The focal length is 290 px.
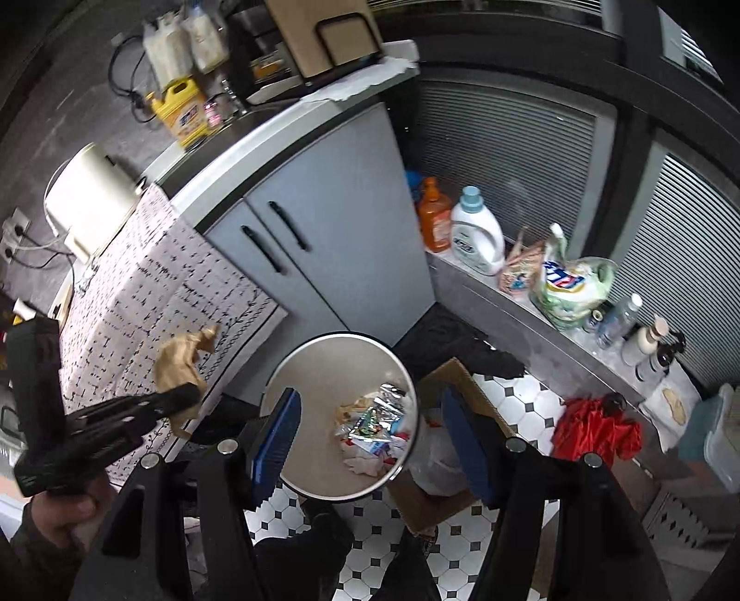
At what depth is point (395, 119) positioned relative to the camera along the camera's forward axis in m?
0.62

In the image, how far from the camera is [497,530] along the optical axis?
48mm

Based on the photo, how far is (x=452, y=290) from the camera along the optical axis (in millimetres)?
934

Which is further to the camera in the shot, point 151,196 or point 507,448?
point 151,196

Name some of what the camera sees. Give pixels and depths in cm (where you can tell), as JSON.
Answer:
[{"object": "cardboard box", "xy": [444, 499]}, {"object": "bin", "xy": [319, 365], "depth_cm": 46.4}, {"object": "brown paper", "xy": [181, 356], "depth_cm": 19.3}, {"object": "patterned cloth", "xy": [139, 287], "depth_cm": 32.4}, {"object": "red cloth", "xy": [597, 426], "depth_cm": 58.0}]

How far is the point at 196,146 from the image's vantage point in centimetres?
57.4

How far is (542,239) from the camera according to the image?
23.34 inches

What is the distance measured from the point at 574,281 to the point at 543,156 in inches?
10.63

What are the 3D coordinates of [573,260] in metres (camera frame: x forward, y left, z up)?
(0.469, -0.420, 0.116)

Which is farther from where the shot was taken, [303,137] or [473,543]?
[473,543]

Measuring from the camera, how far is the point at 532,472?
61mm

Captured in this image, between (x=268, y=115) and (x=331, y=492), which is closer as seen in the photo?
(x=331, y=492)

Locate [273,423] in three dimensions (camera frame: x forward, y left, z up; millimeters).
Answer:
(89, 33, -37)

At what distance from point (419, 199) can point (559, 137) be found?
1.349ft

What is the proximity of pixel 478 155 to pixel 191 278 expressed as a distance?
2.122 feet

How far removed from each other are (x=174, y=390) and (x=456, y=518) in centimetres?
97.9

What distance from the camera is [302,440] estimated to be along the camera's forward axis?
457mm

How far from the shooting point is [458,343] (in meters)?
1.01
